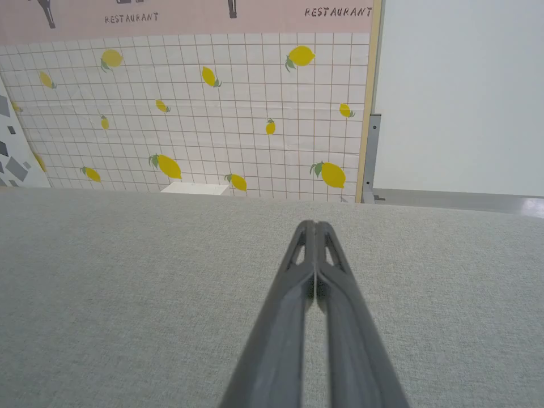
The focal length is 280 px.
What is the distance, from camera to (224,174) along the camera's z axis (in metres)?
1.01

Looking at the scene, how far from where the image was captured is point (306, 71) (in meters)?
0.78

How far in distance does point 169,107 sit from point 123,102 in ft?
0.53

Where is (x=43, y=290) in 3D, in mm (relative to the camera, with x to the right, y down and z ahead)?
(-223, 85, 293)

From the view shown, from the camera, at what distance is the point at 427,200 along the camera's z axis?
3.447 ft

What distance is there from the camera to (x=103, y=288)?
289mm

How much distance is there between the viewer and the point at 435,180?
1.00m

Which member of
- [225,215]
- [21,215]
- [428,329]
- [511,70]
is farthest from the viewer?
[511,70]

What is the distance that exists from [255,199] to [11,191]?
473mm

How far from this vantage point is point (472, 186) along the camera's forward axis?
0.98 m

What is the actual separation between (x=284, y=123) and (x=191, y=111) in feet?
1.00

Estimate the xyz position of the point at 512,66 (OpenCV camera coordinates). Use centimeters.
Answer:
(75.0, -43.4, 77.6)

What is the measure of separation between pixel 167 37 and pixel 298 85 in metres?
0.40

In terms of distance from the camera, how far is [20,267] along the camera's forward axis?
0.33m

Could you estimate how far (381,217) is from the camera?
38.1 centimetres

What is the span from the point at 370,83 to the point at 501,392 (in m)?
0.76

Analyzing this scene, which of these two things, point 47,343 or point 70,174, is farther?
point 70,174

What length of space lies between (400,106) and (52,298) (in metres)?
1.00

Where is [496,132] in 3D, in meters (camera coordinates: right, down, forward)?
(0.772, -0.246, 0.874)

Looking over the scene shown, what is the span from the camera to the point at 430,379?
0.18 metres

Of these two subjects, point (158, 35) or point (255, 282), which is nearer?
point (255, 282)

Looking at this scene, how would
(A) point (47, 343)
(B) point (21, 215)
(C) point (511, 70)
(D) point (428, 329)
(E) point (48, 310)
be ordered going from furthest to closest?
1. (C) point (511, 70)
2. (B) point (21, 215)
3. (E) point (48, 310)
4. (A) point (47, 343)
5. (D) point (428, 329)

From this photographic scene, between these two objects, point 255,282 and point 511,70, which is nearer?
point 255,282
